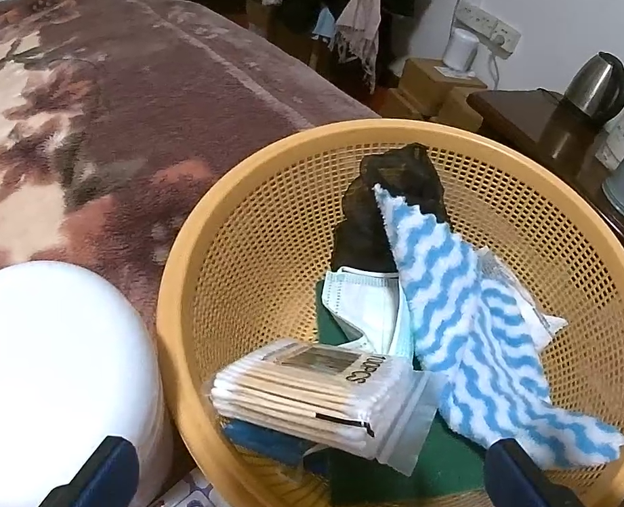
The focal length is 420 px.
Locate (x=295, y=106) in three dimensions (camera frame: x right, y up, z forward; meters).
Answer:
(-0.019, 0.170, 0.461)

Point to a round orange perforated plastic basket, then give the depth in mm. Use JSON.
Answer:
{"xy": [575, 251], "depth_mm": 247}

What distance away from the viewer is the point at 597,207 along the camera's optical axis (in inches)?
27.72

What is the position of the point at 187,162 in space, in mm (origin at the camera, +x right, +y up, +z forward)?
(-116, 89, 377)

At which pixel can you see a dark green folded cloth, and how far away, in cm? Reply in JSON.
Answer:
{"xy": [433, 468], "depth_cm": 19.1}

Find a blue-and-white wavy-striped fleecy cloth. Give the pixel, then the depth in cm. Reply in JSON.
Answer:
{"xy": [473, 333], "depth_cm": 23.1}

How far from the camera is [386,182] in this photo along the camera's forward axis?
0.867 feet

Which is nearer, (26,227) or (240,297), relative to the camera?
(240,297)

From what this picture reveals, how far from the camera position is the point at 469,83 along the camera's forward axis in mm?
1307

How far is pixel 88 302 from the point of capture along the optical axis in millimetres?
135

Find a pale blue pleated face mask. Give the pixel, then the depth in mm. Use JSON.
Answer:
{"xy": [365, 306], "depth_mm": 246}

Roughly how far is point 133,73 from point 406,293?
474 millimetres

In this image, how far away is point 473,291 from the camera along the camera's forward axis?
22.4 centimetres

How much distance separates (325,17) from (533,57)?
0.716 m

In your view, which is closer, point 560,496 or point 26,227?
point 560,496

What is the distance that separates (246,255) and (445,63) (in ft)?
4.649

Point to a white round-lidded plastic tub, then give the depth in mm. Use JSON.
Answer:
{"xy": [40, 373], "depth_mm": 114}

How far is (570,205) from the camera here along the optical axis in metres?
0.245

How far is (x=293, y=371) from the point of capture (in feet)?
0.563

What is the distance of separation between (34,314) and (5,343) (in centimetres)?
1.5

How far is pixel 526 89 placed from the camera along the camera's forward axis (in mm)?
1236

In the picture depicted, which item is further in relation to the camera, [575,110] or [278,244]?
[575,110]
